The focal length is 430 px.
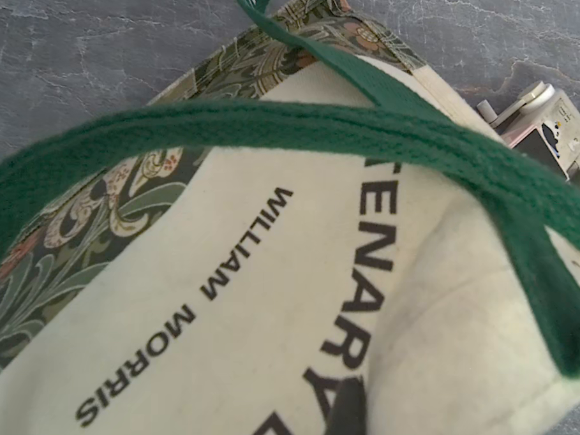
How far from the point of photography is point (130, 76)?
0.32 metres

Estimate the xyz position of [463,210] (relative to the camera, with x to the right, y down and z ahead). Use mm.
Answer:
(38, -1, 89)

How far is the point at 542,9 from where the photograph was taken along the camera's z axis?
402 millimetres

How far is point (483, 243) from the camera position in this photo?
0.08m

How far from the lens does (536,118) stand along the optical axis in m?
0.32

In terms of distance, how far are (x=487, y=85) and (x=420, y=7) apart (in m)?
0.10

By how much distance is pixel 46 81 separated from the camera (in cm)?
30.7

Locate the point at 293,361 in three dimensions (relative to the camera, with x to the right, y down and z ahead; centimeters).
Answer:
(0.2, 3.2, 10.9)

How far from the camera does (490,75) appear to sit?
0.38 meters

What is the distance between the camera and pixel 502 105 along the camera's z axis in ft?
1.26

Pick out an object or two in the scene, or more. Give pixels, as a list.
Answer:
- green handle [471,160]

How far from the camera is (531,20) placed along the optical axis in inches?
15.66

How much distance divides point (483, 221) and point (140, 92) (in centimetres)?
28.8
